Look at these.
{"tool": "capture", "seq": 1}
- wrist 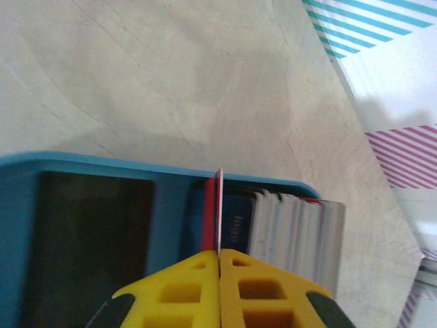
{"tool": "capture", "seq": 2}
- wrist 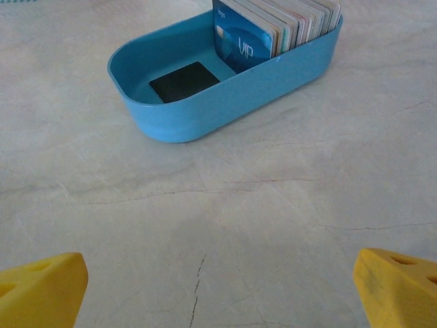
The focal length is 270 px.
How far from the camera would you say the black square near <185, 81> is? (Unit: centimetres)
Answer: 24.6 cm, roughly.
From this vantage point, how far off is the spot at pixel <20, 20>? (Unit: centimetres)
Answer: Depth: 38.7 cm.
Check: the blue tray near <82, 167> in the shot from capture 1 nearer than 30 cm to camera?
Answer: Yes
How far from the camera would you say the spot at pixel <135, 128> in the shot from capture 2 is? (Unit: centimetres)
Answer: 22.4 cm.
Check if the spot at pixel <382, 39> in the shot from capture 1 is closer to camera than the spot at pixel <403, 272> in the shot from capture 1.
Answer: Yes
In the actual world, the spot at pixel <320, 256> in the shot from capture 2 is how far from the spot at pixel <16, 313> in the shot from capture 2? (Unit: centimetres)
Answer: Around 13.5 cm.
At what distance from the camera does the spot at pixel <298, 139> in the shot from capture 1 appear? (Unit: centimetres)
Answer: The depth is 21.8 cm.
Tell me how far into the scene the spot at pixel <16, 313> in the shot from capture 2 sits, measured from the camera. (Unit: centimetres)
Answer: 6.4 cm.
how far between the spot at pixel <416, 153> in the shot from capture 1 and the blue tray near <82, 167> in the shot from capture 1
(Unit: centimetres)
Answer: My estimate is 30.8 cm.
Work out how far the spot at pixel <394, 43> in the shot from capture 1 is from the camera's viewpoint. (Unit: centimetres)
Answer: Depth: 21.4 cm.
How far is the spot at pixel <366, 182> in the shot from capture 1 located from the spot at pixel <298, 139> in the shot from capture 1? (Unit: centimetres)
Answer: Roughly 11.7 cm in a straight line.
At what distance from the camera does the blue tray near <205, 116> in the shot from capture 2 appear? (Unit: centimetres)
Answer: It's 18.9 cm away.
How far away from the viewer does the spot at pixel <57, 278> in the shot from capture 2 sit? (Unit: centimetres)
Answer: About 7.8 cm.
